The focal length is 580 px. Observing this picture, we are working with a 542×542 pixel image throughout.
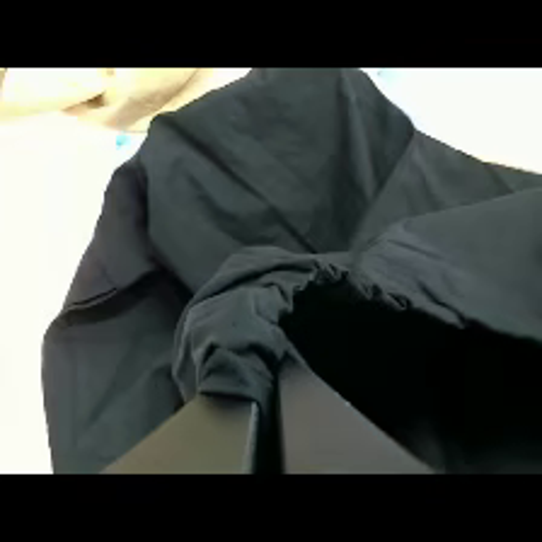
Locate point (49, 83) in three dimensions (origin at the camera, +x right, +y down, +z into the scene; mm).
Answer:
(-165, -160, 472)

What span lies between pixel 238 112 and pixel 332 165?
0.298 feet

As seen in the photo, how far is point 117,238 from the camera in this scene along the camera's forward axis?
1.561ft

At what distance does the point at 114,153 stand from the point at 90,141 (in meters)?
0.02

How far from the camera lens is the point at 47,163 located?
48.2 centimetres

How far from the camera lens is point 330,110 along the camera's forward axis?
1.621 feet

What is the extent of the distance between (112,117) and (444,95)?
306 millimetres

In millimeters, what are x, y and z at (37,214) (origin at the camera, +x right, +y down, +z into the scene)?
(-176, -54, 475)

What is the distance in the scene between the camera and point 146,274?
47.3 centimetres

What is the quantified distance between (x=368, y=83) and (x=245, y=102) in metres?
0.11

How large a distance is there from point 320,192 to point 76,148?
0.685ft

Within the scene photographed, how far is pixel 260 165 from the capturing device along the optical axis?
48.2 centimetres

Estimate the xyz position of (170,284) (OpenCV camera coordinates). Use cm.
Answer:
(-6.8, 0.3, 47.9)

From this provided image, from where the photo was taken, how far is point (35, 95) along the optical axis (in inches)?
18.54

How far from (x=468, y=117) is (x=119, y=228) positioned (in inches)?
13.35

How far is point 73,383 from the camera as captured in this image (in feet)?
1.49

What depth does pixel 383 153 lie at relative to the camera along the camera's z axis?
50.1cm

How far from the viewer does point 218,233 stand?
47.1 cm
